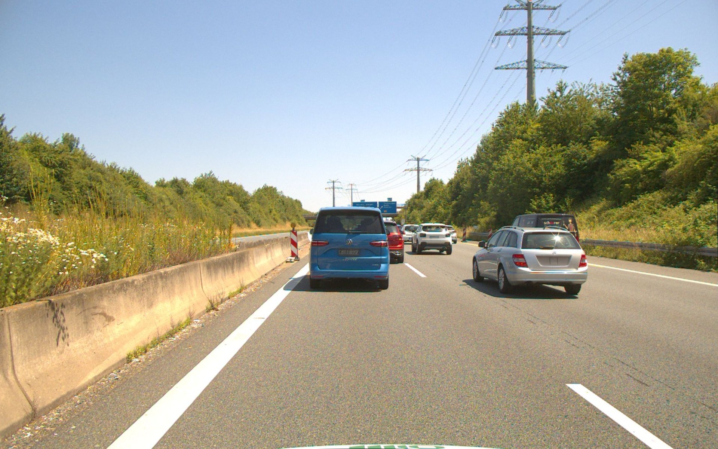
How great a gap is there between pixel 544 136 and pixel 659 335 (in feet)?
177

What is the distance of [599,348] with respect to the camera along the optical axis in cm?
740

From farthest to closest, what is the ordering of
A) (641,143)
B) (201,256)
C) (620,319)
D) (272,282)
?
(641,143)
(272,282)
(201,256)
(620,319)

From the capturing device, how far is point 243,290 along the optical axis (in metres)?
13.3

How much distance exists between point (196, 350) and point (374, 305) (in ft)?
15.6

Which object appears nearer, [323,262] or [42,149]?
[323,262]

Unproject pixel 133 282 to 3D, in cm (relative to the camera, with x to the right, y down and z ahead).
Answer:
(-275, 70, 718)

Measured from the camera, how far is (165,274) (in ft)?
27.8

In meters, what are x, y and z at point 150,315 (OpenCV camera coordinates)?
(-2.73, 1.15, 7.70)

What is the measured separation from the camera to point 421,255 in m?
29.3

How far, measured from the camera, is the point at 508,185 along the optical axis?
58249 mm

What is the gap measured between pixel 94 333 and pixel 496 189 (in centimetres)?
6043

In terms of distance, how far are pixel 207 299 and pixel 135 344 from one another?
12.0ft

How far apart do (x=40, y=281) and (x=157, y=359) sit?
5.31ft

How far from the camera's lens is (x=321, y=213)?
1392cm

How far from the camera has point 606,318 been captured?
983 centimetres

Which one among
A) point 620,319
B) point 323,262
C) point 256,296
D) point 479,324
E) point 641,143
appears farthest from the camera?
point 641,143

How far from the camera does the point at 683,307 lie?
36.8 ft

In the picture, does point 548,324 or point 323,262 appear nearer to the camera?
point 548,324

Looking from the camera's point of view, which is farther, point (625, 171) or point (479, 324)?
point (625, 171)

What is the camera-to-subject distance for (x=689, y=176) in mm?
33510

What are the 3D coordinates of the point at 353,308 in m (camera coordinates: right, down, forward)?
(-0.21, 1.51, 10.93)

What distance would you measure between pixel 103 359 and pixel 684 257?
75.2 feet
